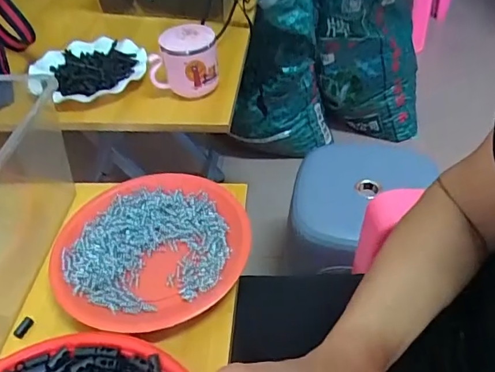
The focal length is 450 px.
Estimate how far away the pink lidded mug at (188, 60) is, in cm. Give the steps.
Edge pixels: (188, 23), (188, 98)
Real span ≈ 11.0 cm
Span in the image = 98 - 23 = 75 px
Depth = focal length × real span / span in the image = 450 × 11.0 / 75 = 66.0 cm
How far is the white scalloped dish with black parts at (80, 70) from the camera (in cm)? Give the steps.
Edge pixels: (28, 73), (132, 41)
Real span ≈ 17.8 cm
Span in the image = √((132 - 28)² + (73 - 41)²) = 109 px
Depth = focal length × real span / span in the image = 450 × 17.8 / 109 = 73.5 cm
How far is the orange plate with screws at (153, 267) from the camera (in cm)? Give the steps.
Edge pixels: (51, 253), (250, 253)
Real span ≈ 20.4 cm
Span in the image = 250 - 51 = 199 px
Depth = focal length × real span / span in the image = 450 × 20.4 / 199 = 46.1 cm
